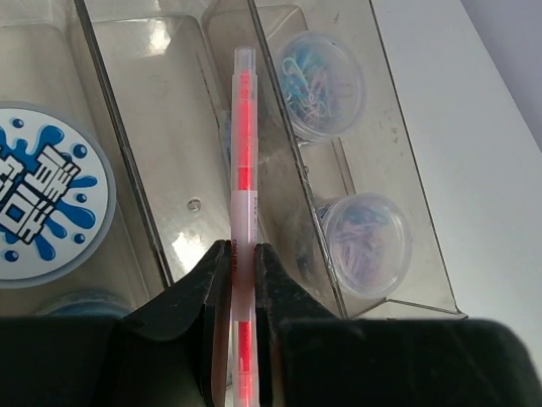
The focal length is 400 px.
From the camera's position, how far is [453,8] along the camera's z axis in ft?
1.183

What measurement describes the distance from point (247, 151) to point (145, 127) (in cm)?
10.2

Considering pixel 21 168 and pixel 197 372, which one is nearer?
pixel 197 372

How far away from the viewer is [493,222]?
1.170 feet

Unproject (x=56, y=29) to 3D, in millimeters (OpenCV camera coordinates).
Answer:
(-113, -91, 203)

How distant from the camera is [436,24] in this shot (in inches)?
13.66

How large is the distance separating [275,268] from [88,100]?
154 millimetres

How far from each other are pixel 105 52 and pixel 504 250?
14.14 inches

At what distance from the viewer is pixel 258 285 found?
107 mm

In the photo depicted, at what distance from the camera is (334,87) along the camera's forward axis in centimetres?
22.7

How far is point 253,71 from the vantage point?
0.151 meters

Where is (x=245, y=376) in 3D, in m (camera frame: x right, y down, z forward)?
(-0.009, 0.061, 0.138)

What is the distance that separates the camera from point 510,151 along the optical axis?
1.243 feet

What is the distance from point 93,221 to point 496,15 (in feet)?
1.259

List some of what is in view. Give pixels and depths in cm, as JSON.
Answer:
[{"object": "slim pink pen", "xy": [244, 140], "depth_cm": 14.6}]

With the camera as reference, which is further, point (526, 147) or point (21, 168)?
point (526, 147)

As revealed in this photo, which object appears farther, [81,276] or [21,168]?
[81,276]

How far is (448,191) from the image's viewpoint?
0.334 metres
